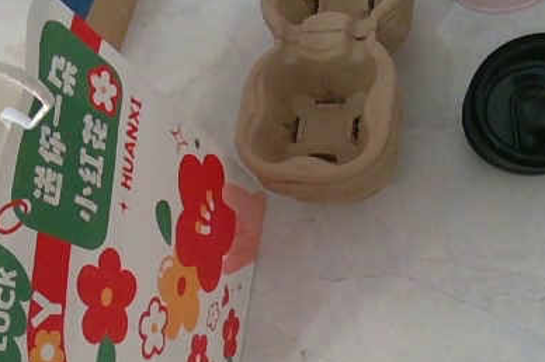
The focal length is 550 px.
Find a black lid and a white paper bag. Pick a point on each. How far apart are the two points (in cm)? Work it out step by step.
Black lid: at (540, 101), depth ≈ 37.4 cm
White paper bag: at (72, 258), depth ≈ 24.3 cm
Offset across the image ≈ 29.9 cm
Depth offset = 37.4 − 24.3 = 13.1 cm
Straight-line distance = √(offset across the image² + depth offset²) = √(29.9² + 13.1²) = 32.6 cm
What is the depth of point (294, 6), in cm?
42.3
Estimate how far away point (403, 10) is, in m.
0.384
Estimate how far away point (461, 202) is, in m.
0.401
